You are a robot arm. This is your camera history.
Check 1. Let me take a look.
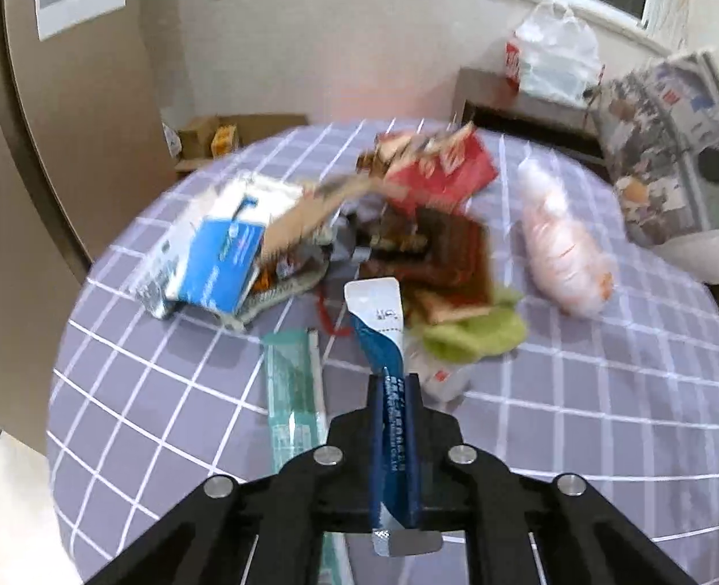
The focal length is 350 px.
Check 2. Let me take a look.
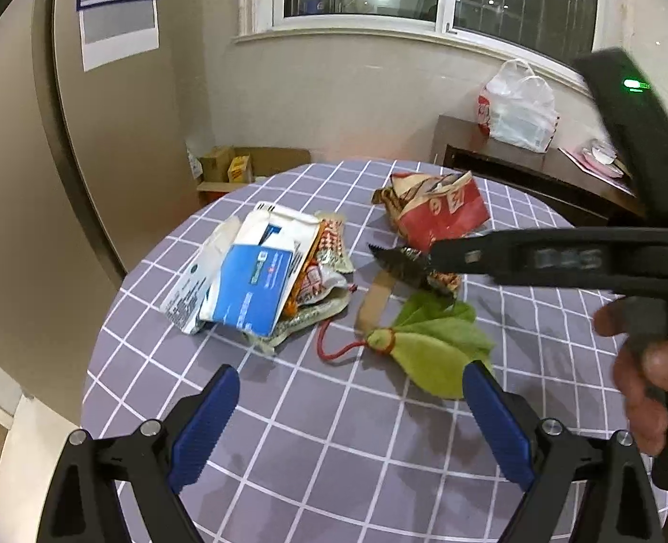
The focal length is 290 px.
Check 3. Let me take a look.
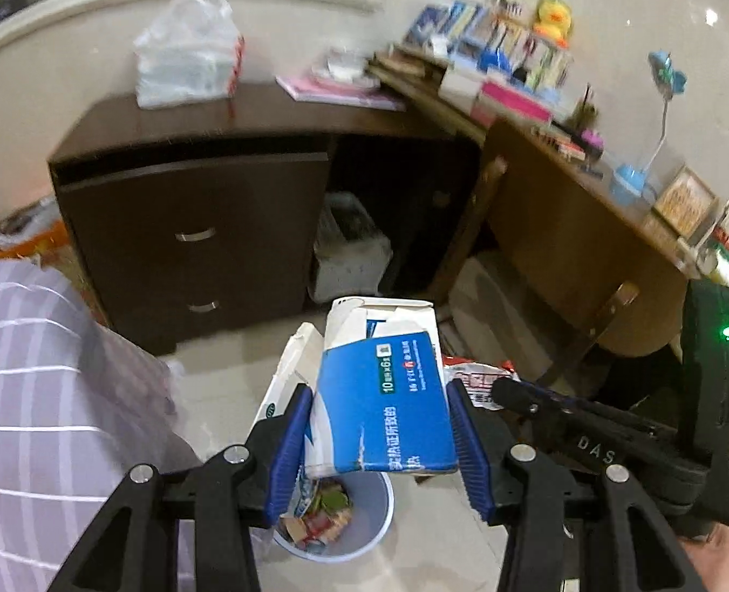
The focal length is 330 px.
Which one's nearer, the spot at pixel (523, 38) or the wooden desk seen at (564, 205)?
The wooden desk seen at (564, 205)

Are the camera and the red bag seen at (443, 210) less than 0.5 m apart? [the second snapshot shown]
Yep

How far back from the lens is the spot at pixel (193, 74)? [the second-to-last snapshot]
1.028 m

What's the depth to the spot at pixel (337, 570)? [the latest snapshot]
0.593 m

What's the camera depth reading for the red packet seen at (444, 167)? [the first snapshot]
0.268 m

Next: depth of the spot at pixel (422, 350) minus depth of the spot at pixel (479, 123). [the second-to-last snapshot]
-0.707 m

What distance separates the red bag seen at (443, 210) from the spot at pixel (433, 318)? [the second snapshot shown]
0.119 m

